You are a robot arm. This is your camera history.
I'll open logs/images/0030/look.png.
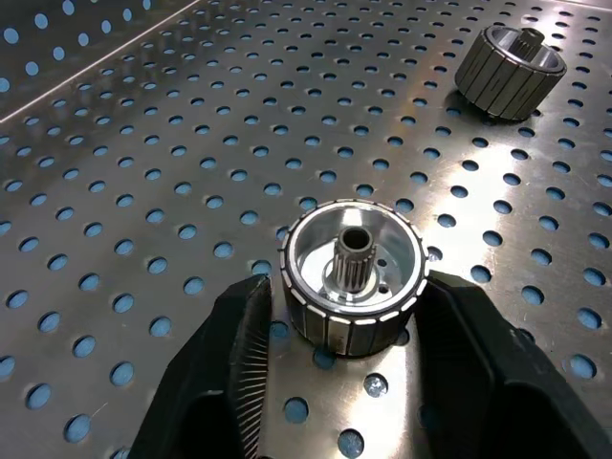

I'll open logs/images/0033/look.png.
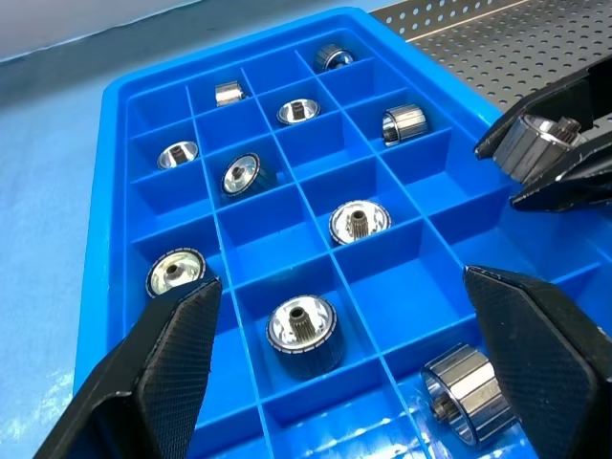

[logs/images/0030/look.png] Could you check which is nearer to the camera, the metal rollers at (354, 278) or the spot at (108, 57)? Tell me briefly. I'd say the metal rollers at (354, 278).
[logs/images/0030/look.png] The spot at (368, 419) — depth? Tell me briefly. It's 9.3 cm away.
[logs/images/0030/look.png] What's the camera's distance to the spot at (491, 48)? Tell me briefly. Estimated at 15.2 cm.
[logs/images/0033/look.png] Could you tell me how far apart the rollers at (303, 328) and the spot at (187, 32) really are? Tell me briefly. The distance is about 46.2 cm.
